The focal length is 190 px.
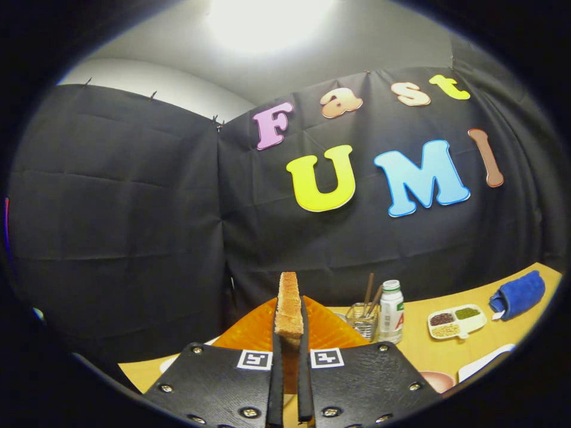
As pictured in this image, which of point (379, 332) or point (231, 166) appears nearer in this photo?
point (379, 332)

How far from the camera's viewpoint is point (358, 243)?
720mm

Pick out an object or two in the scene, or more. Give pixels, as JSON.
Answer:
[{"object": "bread slice", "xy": [289, 309]}]

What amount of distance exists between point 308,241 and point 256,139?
0.73m

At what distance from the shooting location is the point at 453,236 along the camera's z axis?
52.3 centimetres

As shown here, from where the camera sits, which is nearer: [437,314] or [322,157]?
[437,314]

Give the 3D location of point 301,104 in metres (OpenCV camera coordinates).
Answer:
(0.085, -0.725, 0.956)

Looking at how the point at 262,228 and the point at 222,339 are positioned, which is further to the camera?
the point at 262,228

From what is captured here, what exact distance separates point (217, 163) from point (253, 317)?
118.2 centimetres

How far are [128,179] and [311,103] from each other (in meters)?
1.03

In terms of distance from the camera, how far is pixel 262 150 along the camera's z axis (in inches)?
40.48

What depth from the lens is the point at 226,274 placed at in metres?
0.98

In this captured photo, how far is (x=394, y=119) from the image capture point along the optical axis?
2.262 feet

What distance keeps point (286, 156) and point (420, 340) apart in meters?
1.01

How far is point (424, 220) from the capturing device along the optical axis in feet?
1.96

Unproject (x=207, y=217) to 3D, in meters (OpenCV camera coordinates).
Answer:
(-0.418, 0.017, 0.983)

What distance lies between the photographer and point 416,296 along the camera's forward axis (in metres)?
0.56

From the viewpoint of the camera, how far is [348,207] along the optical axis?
0.76 m
